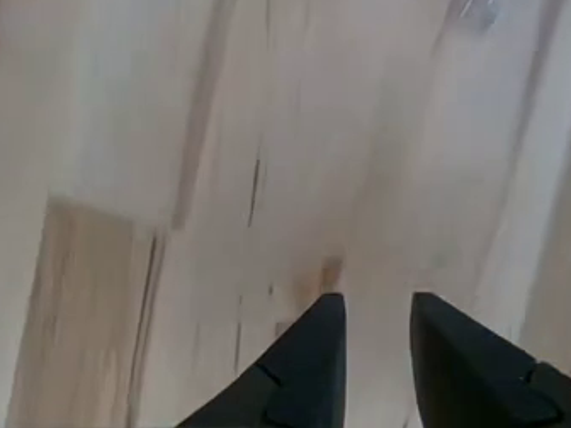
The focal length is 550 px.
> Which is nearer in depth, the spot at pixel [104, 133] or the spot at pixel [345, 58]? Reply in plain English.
That's the spot at pixel [345, 58].
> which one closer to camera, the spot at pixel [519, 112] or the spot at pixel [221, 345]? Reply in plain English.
The spot at pixel [519, 112] is the nearer one.
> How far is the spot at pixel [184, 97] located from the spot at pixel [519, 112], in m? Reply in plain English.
Approximately 0.085m.
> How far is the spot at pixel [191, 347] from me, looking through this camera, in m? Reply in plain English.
0.151m from the camera.
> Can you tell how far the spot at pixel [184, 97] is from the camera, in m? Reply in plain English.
I'd say 0.151m.
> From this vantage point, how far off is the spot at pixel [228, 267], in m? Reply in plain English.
Somewhere near 0.147m.
